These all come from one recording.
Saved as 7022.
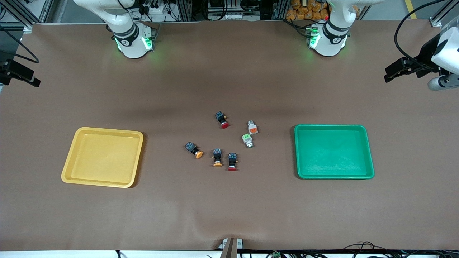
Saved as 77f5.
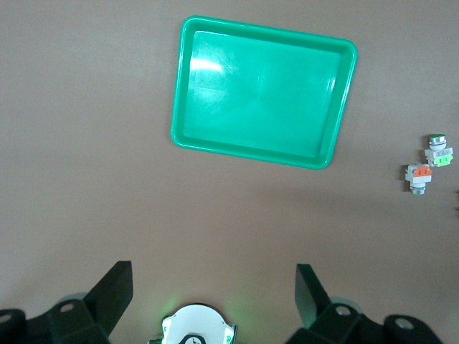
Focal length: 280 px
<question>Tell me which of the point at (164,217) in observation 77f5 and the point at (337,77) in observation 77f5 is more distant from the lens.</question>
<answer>It would be the point at (164,217) in observation 77f5.</answer>
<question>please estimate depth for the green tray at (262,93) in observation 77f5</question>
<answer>56.8 centimeters from the camera.</answer>
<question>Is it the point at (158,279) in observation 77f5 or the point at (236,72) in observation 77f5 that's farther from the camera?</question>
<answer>The point at (158,279) in observation 77f5 sits farther back.</answer>
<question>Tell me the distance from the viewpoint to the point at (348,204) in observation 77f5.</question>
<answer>Estimated at 62.5 centimeters.</answer>
